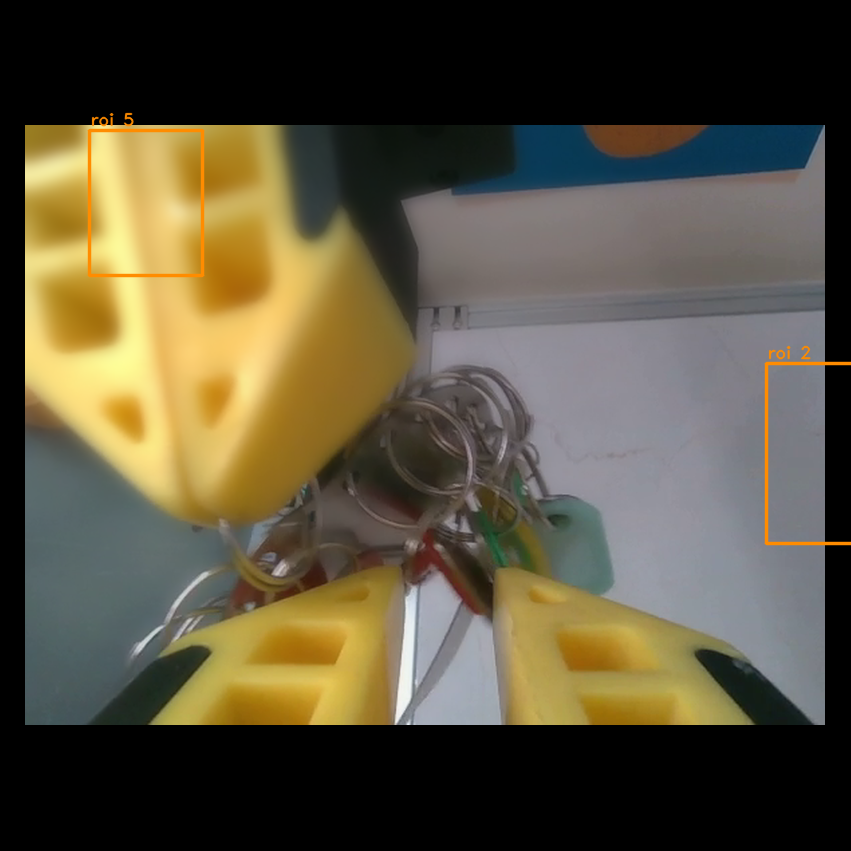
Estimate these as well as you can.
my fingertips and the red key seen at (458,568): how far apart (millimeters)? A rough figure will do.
I'd put it at 10 mm.
